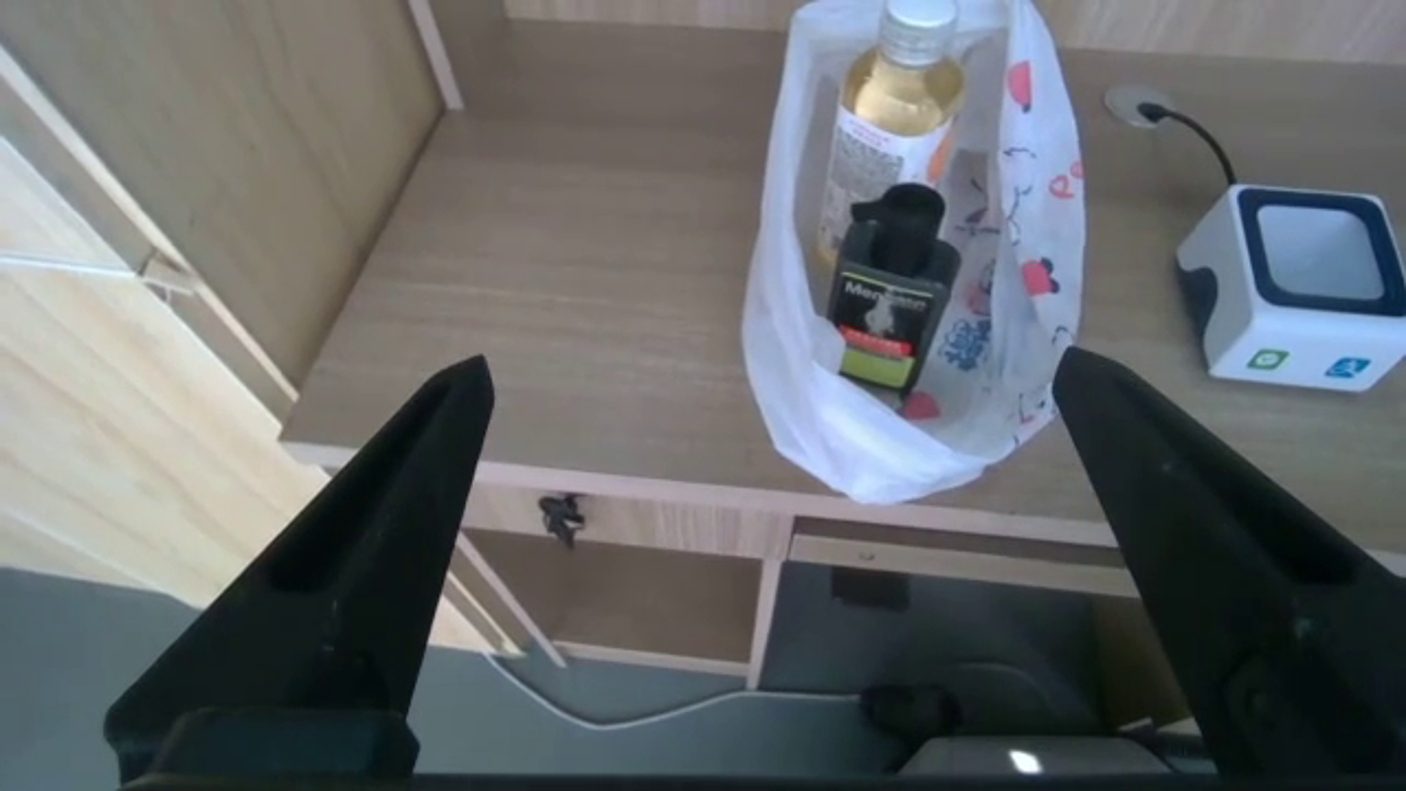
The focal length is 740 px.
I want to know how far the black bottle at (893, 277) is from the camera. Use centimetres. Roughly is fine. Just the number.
39
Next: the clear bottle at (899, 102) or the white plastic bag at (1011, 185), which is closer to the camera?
clear bottle
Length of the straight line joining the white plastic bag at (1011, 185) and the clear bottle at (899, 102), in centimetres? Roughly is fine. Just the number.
11
